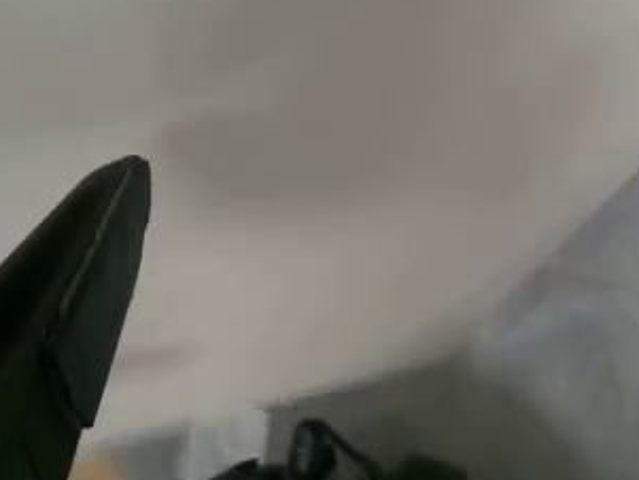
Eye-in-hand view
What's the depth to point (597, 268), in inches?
The camera is separated from point (597, 268) by 25.4 inches.
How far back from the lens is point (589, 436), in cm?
The z-distance from the camera to point (589, 436) is 64.9 centimeters.
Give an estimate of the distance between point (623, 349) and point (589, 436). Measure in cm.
The distance from point (623, 349) to point (589, 436) is 8.8 centimeters.
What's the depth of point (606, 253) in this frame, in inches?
The camera sees point (606, 253) at a depth of 25.3 inches.
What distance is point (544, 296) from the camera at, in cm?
From where the picture was taken, point (544, 296) is about 66.6 centimeters away.
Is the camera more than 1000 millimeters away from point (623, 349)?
no
